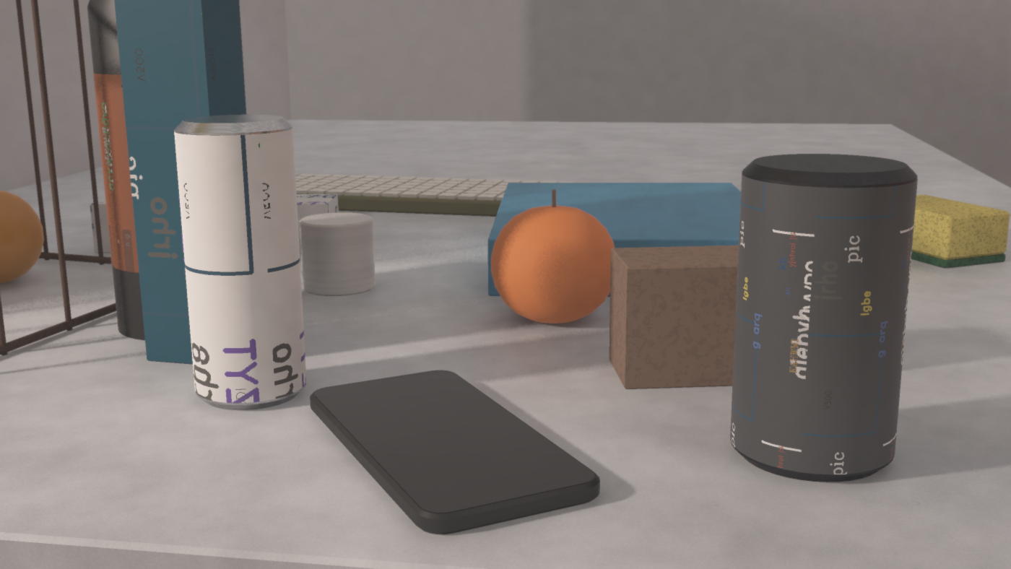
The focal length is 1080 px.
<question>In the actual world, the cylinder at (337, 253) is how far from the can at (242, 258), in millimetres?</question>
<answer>223</answer>
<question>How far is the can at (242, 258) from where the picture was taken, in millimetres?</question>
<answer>488</answer>
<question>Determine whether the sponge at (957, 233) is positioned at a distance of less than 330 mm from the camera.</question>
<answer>no</answer>
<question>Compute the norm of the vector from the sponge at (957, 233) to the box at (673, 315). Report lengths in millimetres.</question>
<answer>356</answer>
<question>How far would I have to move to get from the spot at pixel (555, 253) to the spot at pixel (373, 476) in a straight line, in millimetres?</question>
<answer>222</answer>
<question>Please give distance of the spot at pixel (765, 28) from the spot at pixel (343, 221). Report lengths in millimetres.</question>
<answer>2543</answer>
